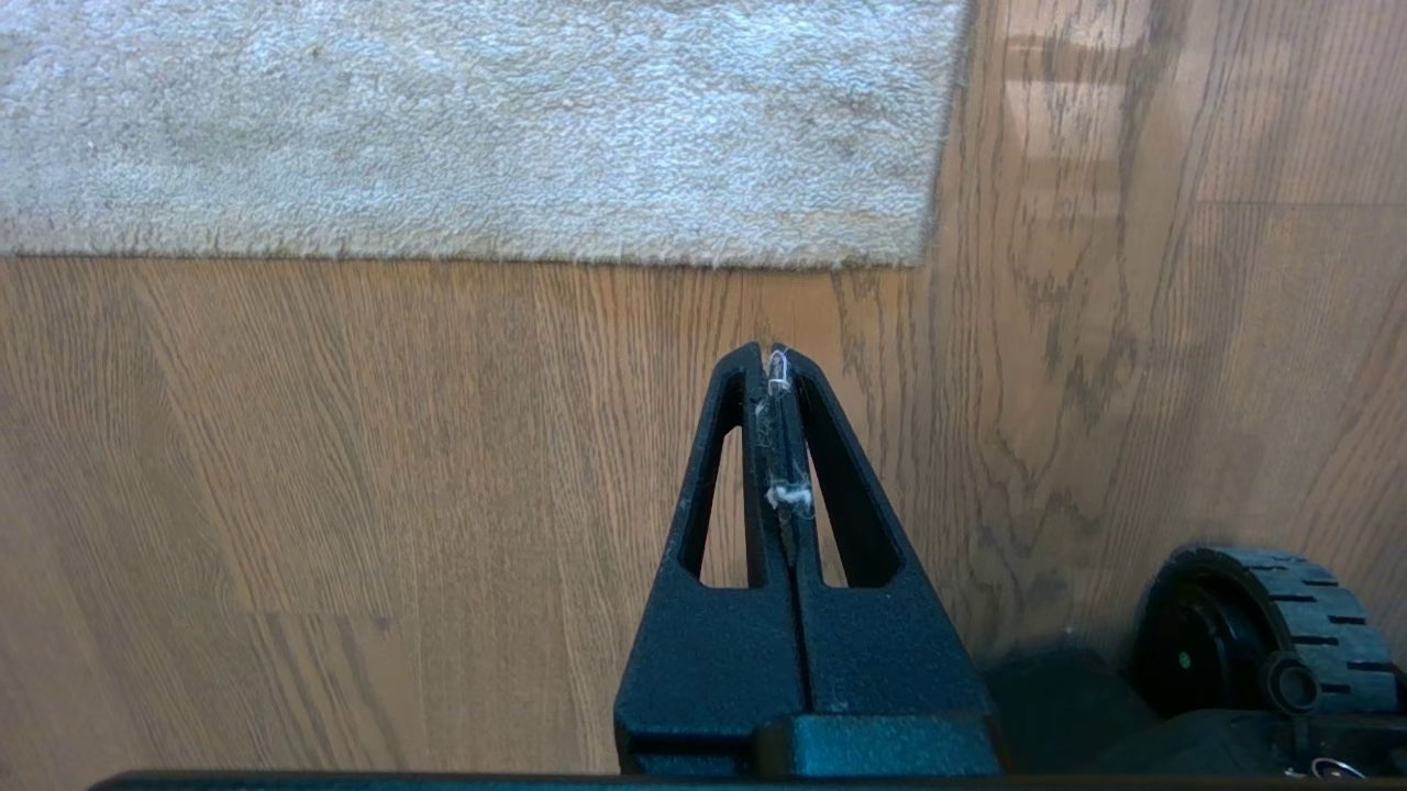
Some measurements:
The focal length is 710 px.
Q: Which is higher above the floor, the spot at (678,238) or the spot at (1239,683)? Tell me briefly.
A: Of the spot at (678,238) and the spot at (1239,683), the spot at (1239,683) is higher.
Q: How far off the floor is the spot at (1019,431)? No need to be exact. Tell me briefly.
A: Measured up from the floor, the spot at (1019,431) is at 0 centimetres.
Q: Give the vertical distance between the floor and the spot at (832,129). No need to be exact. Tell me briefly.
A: The spot at (832,129) is 2 centimetres above the floor.
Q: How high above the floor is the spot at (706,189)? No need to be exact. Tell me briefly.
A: Relative to the floor, the height of the spot at (706,189) is 2 centimetres.
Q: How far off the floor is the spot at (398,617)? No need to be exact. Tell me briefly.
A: Relative to the floor, the height of the spot at (398,617) is 0 centimetres.
